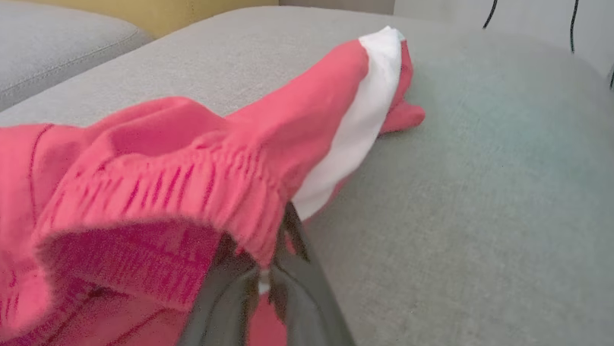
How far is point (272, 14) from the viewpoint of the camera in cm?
50.2

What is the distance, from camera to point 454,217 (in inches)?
8.01

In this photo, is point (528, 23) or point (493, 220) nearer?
point (493, 220)

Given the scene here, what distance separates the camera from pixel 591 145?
26.8cm

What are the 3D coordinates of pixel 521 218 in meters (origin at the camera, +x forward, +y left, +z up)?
(0.209, -0.113, -0.024)

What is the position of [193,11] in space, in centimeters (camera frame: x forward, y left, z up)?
(62.5, 19.5, 27.9)

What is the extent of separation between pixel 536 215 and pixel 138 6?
0.694m

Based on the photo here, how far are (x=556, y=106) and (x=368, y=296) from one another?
0.787 ft

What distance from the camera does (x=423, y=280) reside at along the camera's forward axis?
0.561 feet

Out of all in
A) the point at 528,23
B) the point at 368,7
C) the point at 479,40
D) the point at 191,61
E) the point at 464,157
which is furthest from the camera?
the point at 528,23

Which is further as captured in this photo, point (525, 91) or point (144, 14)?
point (144, 14)

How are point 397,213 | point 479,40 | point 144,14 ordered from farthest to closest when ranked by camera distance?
point 144,14, point 479,40, point 397,213

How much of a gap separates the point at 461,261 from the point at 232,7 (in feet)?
2.075

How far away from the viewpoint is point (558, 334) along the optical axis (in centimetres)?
16.2

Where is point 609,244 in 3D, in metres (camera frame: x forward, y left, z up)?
(0.203, -0.154, -0.037)

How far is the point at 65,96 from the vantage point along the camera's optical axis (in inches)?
12.39

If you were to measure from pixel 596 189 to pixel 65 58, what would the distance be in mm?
594

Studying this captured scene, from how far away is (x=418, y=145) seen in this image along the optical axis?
24.8 centimetres

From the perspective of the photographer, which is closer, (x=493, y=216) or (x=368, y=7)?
(x=493, y=216)

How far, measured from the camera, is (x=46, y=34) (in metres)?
0.529

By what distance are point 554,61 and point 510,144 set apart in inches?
6.87

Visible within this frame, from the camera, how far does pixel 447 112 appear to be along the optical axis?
0.282 meters

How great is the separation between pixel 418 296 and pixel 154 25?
0.670m
